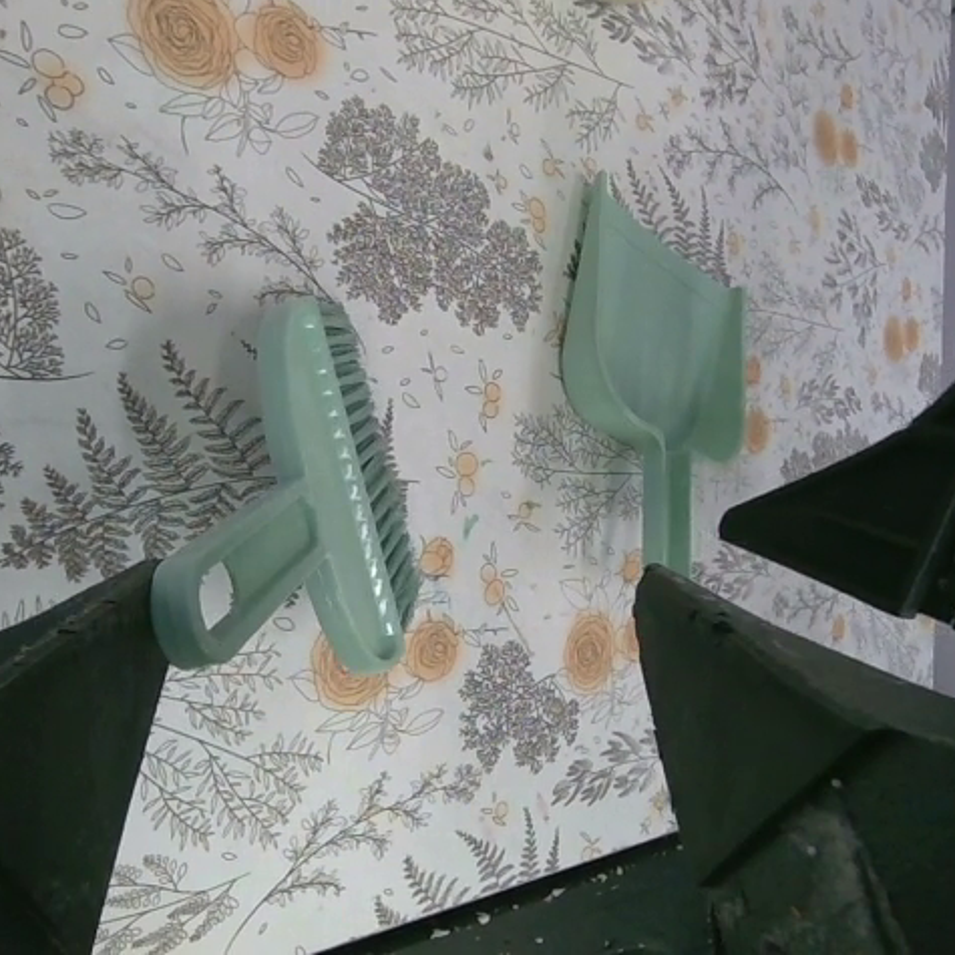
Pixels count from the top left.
The distance from the fingertips to the floral table cloth @ 41,202 is 7.0 in.
Measured against the claw, the green brush @ 328,531 lies left.
The dustpan @ 654,342 lies roughly 13.1 in from the fingertips.
Compared with the fingertips, the brush handle @ 266,543 sits off to the side by 1.3 in to the left.
The approach depth from the fingertips to the brush handle @ 266,543 is about 1.2 in.
In this image, the depth of the green brush @ 328,531 is roughly 9.0 in.
